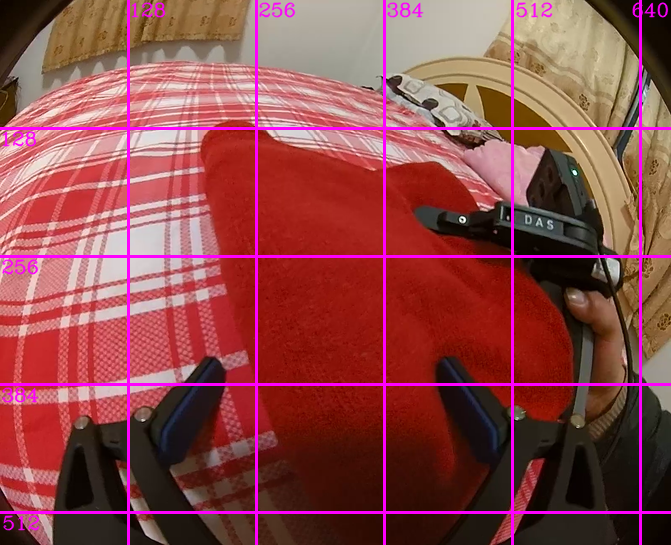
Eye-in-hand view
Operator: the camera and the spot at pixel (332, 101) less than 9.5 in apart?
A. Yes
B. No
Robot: B.
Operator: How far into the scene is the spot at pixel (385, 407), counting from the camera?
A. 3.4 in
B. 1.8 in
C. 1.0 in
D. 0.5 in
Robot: A.
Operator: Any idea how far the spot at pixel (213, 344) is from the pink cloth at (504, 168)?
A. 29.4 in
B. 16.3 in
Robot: A.
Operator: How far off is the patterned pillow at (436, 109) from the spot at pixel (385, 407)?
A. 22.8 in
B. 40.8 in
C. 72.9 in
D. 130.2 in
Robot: B.
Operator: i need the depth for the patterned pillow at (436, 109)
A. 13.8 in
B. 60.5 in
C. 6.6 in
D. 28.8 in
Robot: D.
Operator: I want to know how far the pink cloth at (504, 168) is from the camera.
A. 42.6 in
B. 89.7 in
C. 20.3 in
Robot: C.
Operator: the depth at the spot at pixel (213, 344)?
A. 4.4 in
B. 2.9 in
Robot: A.
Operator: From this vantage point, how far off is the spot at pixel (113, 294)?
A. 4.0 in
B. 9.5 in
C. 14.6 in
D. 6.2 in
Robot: A.
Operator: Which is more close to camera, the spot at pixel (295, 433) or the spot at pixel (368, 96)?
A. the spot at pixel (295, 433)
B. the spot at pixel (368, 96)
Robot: A.
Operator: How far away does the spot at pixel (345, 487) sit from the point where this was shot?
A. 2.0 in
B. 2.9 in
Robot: B.
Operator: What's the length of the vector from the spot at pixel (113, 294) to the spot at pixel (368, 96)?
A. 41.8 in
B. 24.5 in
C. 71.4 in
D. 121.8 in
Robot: A.
